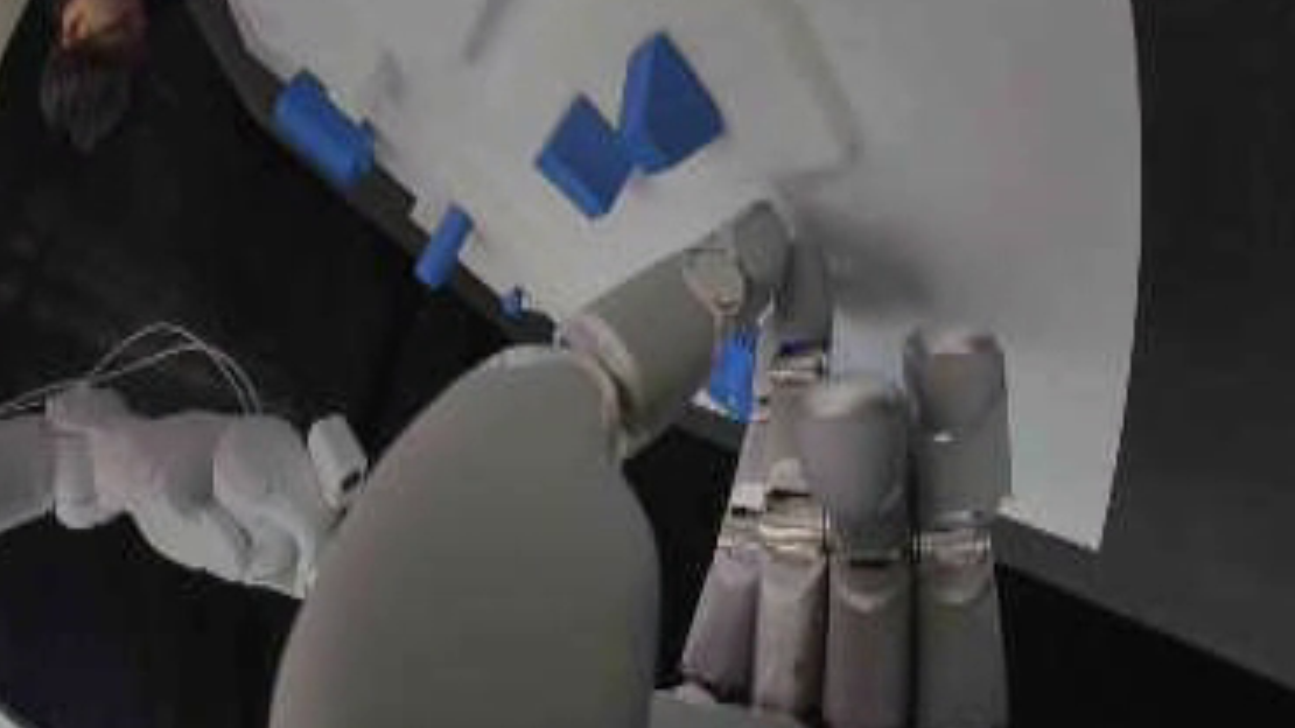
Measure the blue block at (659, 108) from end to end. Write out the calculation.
True size ≈ 1.8 cm
Edges: (629, 64), (688, 151)
Apparent size = sqrt((688 - 629)^2 + (151 - 64)^2) = 105 px
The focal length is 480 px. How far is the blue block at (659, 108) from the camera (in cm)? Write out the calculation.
Depth = focal length * true size / apparent size = 480 * 1.8 / 105 = 8.2 cm
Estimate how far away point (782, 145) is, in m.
0.09
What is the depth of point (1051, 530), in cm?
15.7
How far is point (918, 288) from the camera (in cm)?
10.8
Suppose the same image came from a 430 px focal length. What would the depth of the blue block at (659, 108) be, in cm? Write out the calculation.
Depth = focal length * true size / apparent size = 430 * 1.8 / 105 = 7.4 cm
